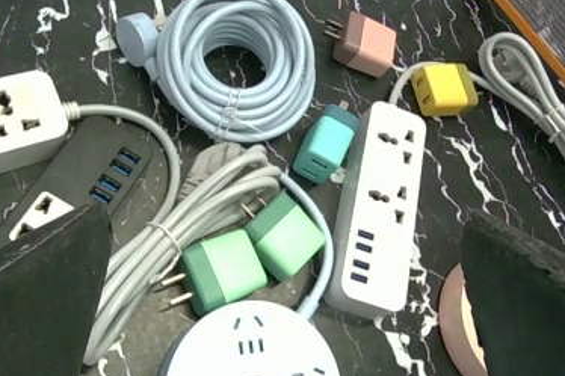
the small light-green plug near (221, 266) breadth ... 5cm
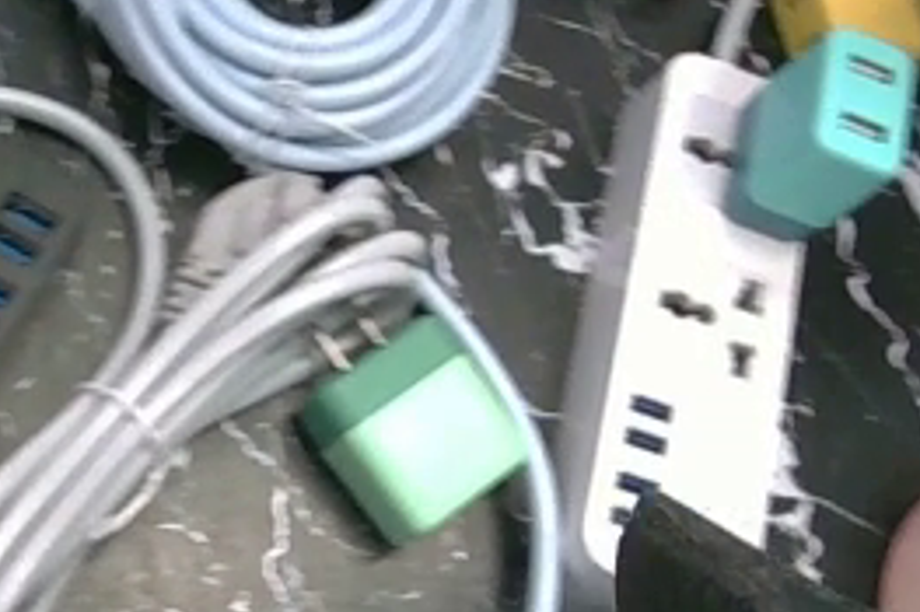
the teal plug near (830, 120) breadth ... 5cm
